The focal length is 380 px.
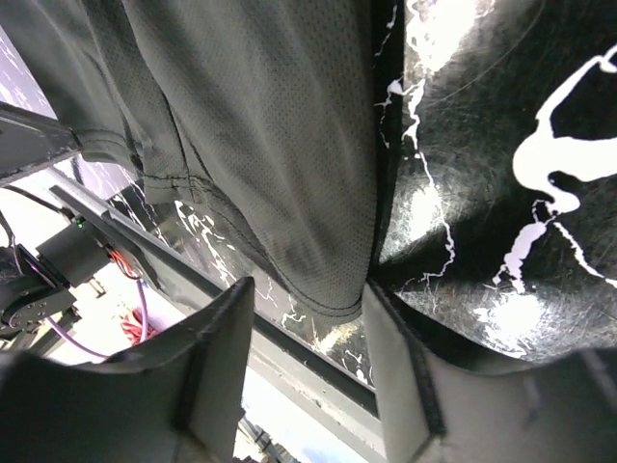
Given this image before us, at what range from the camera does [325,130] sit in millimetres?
100

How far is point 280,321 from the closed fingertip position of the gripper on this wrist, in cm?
11.3

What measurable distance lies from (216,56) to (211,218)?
99mm

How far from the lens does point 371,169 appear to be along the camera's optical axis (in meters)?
0.104

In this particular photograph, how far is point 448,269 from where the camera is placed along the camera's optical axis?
11.6 cm

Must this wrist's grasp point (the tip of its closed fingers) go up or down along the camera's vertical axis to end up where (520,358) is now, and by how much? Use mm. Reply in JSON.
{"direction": "down", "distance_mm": 20}

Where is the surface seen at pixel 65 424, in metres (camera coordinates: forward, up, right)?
(0.040, -0.020, -0.027)

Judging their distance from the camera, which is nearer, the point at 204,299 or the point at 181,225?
the point at 181,225

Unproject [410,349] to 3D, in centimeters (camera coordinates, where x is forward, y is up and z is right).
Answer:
(8.0, -2.4, 2.1)

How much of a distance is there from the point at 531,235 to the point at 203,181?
0.132 meters

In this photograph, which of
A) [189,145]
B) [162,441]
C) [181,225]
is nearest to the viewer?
[162,441]

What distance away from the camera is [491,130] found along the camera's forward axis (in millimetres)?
80

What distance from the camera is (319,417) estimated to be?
0.349m

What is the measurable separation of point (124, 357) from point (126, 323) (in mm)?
983

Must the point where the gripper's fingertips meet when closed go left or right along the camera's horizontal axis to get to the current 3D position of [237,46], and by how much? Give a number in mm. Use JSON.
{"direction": "left", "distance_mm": 18}

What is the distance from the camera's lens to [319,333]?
22.1 cm

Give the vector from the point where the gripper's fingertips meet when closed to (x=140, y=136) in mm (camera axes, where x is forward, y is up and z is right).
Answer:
(17, 63, -74)

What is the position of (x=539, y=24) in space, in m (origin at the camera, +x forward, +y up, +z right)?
(0.063, 0.036, 0.039)

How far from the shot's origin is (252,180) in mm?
139

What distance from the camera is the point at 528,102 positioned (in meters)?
0.072

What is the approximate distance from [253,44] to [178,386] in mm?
81

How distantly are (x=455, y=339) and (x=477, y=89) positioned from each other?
0.057 meters

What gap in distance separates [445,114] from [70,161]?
0.367 m

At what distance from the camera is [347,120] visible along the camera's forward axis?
9.4 centimetres

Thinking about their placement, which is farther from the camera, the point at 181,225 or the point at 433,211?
the point at 181,225

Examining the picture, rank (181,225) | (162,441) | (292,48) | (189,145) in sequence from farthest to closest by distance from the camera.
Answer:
(181,225) → (189,145) → (292,48) → (162,441)

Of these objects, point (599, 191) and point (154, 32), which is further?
point (154, 32)
